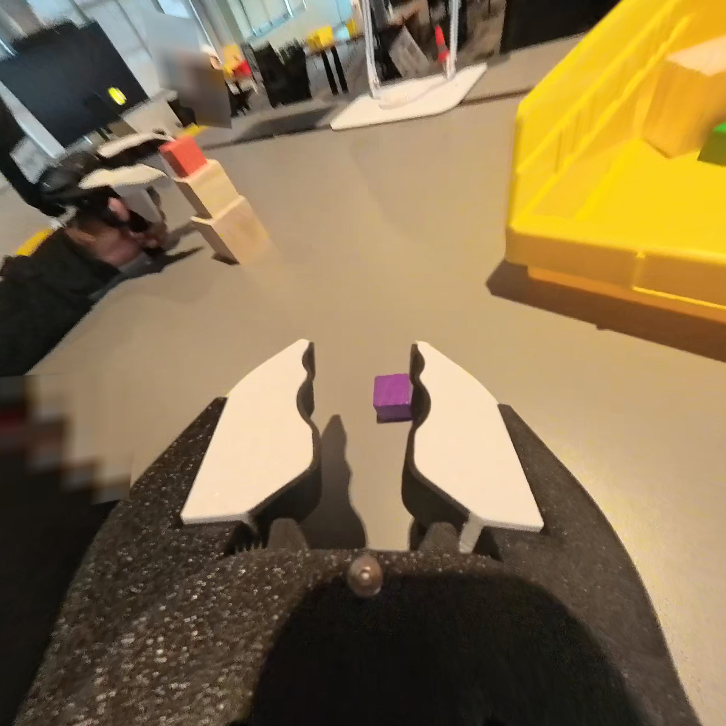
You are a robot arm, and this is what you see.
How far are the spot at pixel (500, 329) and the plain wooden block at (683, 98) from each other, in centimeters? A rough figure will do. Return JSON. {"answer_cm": 22}
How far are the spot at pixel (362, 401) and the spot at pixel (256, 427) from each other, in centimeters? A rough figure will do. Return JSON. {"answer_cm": 12}
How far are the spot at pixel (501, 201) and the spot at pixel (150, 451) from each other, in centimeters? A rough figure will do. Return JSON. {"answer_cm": 36}
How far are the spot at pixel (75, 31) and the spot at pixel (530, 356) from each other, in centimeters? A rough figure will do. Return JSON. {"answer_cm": 673}
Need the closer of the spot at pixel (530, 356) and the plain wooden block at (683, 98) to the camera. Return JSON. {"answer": "spot at pixel (530, 356)"}
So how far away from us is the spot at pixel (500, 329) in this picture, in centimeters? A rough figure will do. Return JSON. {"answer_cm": 20}
